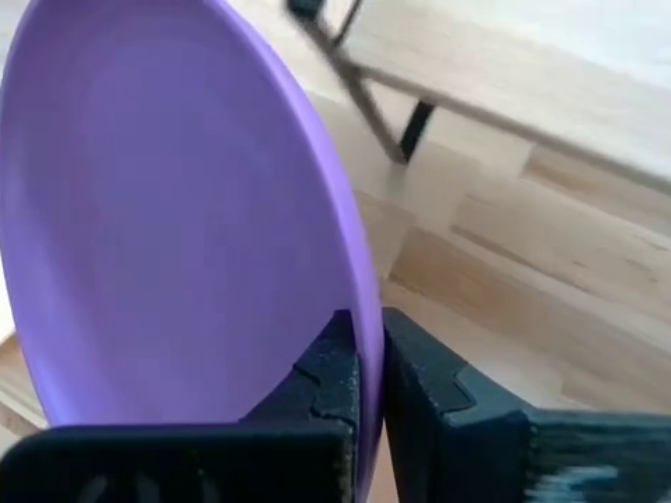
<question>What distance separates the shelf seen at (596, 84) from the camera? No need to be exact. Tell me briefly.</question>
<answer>Depth: 130 millimetres.</answer>
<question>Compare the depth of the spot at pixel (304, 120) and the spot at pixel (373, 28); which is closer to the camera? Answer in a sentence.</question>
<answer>The spot at pixel (304, 120) is the nearer one.</answer>
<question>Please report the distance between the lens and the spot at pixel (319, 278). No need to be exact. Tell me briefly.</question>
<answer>Somewhere near 115 millimetres.</answer>
